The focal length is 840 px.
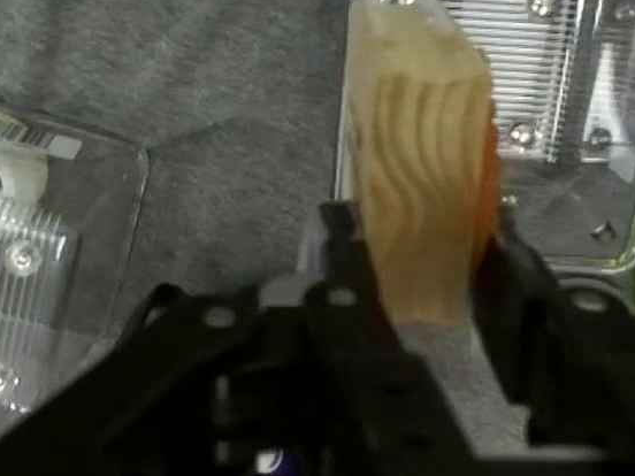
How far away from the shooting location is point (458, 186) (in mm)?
156

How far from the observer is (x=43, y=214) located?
0.30 metres

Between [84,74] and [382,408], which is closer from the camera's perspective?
[382,408]

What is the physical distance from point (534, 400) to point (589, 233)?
0.20 meters

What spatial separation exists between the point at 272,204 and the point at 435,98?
0.22 meters

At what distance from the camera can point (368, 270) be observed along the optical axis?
0.14 meters

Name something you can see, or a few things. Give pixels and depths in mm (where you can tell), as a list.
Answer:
- bowl (568, 208)
- block (426, 156): 154 mm

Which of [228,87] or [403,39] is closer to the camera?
[403,39]

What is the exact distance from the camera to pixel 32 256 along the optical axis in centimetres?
28.9

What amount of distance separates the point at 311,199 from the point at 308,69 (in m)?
0.06

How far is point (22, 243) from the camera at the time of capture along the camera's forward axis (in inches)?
11.36

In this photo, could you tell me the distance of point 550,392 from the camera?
13.8 centimetres

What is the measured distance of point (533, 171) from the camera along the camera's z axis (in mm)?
347

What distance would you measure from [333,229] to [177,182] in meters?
0.21

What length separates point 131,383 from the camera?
0.10 m

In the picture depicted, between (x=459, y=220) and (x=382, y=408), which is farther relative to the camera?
(x=459, y=220)

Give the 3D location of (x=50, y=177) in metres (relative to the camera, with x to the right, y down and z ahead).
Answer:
(-0.103, -0.023, 0.318)

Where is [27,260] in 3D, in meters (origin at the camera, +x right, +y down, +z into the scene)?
(-0.101, 0.008, 0.289)
